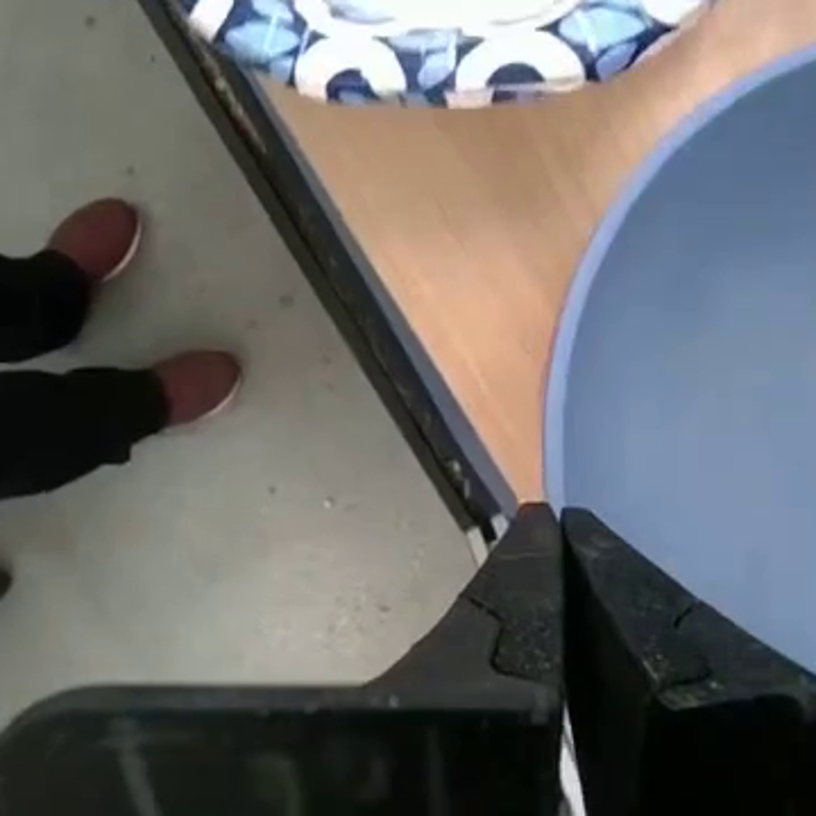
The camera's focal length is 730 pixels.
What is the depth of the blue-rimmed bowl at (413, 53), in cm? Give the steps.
Real size ≈ 9.4 cm
Edges: (223, 53), (651, 53)
Size in the image = 651 − 223 = 428 px
Depth = focal length × real size ÷ size in the image = 730 × 9.4 ÷ 428 = 16.0 cm
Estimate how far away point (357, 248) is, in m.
0.234
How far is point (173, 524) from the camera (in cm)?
112.2
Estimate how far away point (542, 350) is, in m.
0.231
